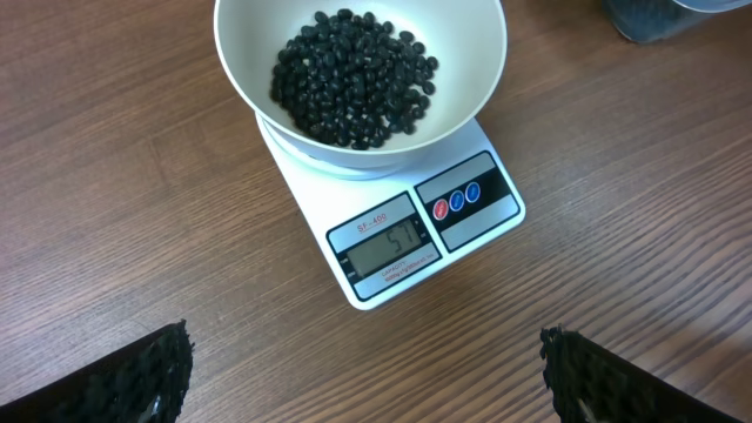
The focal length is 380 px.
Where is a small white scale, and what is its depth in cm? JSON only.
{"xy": [403, 217], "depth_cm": 27.6}
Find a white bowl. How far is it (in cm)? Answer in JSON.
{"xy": [458, 27], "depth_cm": 26.3}
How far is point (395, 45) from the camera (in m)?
0.28
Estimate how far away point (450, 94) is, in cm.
26.8
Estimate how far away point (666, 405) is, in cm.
6.2
